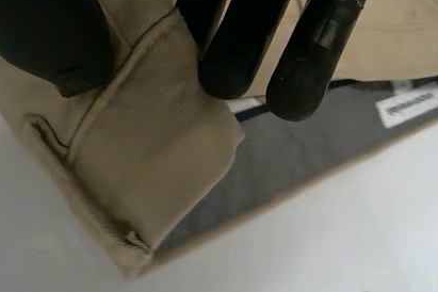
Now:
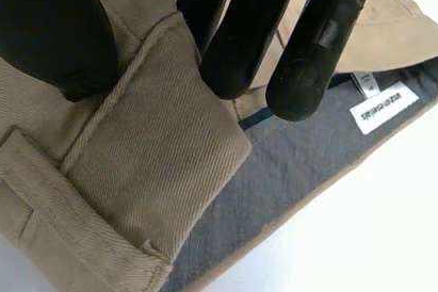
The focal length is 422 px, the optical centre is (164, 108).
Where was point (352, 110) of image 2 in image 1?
[377, 103]
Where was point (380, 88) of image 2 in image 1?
[413, 86]
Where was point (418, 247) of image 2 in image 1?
[418, 236]
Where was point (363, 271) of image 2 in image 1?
[360, 247]
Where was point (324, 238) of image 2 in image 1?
[329, 214]
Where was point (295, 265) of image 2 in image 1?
[298, 232]
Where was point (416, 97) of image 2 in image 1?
out of view
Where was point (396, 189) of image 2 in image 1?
[409, 181]
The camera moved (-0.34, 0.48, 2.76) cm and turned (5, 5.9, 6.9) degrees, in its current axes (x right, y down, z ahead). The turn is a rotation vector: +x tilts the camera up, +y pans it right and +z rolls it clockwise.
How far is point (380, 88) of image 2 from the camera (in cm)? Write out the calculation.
Match in image 1: (413, 86)
Lens distortion: small
Without the rotation = (413, 86) rotated by (-5, -5.9, -6.9) degrees = (355, 97)
Disparity in x = 355 − 380 = -25 px
Pixels from centre = 355 − 164 = 191 px
Depth = (focal length × move right − pixels from centre × move ahead) ÷ disparity = (422 × (-0.34) − 191 × 2.76) ÷ (-25) = (-143.48 − 527.16) ÷ (-25) = -670.64 ÷ (-25) = 26.8 cm
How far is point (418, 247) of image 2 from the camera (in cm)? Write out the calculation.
Match in image 1: (418, 236)
Lens distortion: small
Without the rotation = (418, 236) rotated by (-5, -5.9, -6.9) degrees = (383, 240)
Disparity in x = 383 − 418 = -35 px
Pixels from centre = 383 − 164 = 219 px
Depth = (focal length × move right − pixels from centre × move ahead) ÷ disparity = (422 × (-0.34) − 219 × 2.76) ÷ (-35) = (-143.48 − 604.44) ÷ (-35) = -747.92 ÷ (-35) = 21.4 cm
